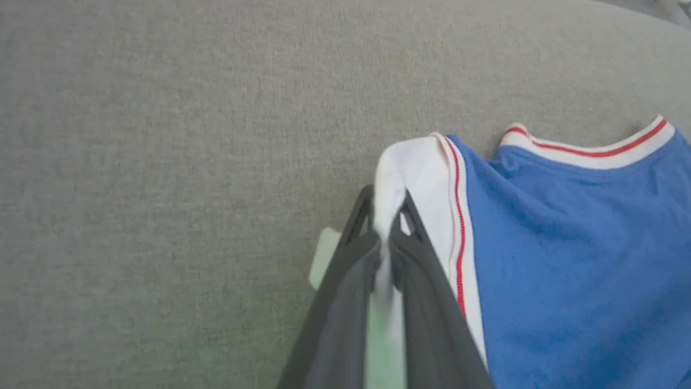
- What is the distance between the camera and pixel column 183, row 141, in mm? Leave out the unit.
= 155
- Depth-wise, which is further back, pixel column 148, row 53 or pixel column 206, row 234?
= pixel column 148, row 53
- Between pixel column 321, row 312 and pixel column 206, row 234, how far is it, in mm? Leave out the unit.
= 95
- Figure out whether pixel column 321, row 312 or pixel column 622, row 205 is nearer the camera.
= pixel column 321, row 312
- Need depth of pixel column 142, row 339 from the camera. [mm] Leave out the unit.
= 127
